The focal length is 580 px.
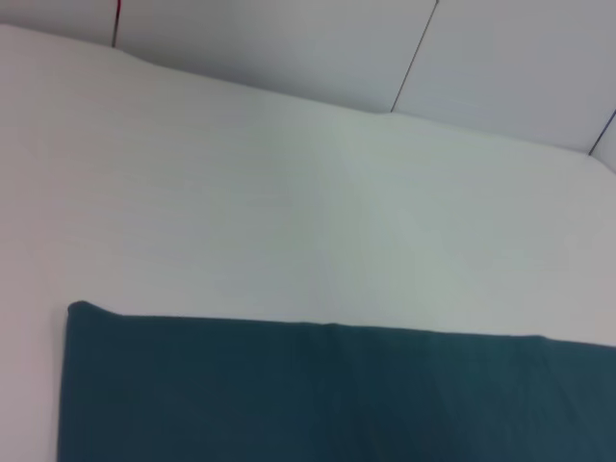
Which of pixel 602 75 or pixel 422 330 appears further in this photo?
pixel 602 75

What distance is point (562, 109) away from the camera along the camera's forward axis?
0.891 meters

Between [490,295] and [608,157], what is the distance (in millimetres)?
526

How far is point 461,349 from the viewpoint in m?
0.455

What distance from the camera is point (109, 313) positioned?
1.237 ft

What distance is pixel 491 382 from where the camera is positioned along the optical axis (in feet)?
1.428

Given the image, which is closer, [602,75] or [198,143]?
[198,143]

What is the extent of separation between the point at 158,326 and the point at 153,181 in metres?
0.181

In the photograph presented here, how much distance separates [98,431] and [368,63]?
2.022ft

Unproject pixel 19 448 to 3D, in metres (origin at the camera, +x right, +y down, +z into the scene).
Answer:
(-0.140, 0.106, 0.294)

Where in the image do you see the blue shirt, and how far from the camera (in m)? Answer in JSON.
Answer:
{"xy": [288, 395], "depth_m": 0.369}

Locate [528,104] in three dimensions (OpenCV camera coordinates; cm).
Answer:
(33.6, -19.4, 87.5)

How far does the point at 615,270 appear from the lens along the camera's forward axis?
2.148 ft

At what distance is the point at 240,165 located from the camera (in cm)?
59.3

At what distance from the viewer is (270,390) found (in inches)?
14.51

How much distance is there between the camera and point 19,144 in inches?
19.81

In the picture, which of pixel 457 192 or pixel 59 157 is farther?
pixel 457 192

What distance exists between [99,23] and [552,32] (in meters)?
0.596
